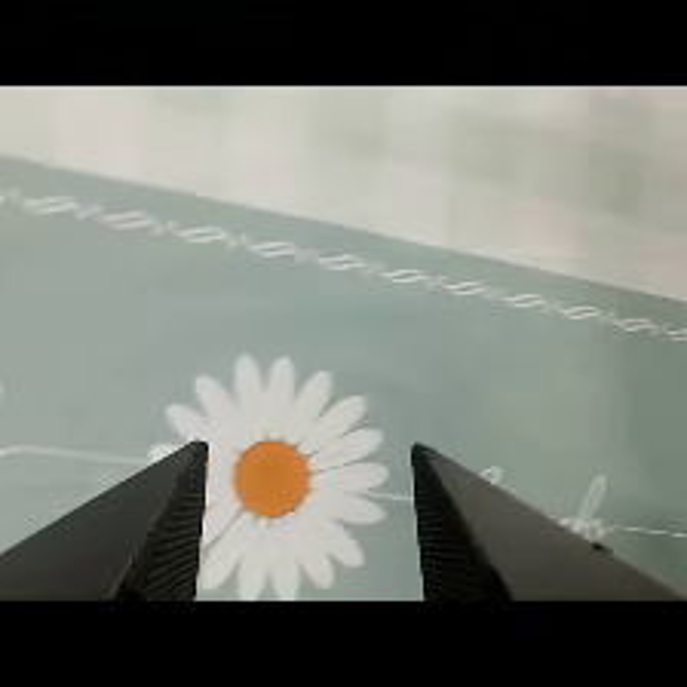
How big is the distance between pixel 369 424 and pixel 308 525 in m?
0.059

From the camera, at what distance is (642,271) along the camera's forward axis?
423mm

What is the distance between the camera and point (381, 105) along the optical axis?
383 mm

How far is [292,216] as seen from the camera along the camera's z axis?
36.8cm

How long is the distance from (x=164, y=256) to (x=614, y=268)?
9.88 inches

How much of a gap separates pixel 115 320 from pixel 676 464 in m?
0.322

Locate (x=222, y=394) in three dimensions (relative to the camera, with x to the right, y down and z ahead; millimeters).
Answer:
(-47, 19, 356)

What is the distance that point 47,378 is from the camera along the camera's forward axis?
1.100 feet

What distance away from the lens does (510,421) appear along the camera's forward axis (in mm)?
397

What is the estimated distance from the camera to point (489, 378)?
1.294 feet

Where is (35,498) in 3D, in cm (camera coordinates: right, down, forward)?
(-12.9, 6.5, 33.3)

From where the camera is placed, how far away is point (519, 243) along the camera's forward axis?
1.320ft

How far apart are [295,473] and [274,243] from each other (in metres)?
0.114

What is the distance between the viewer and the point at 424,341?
38.5cm

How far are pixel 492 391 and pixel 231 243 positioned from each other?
6.22 inches

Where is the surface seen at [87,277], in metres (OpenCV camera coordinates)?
(-0.108, -0.036, 0.341)

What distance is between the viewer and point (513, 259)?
0.401m

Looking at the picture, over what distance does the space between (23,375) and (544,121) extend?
0.304m
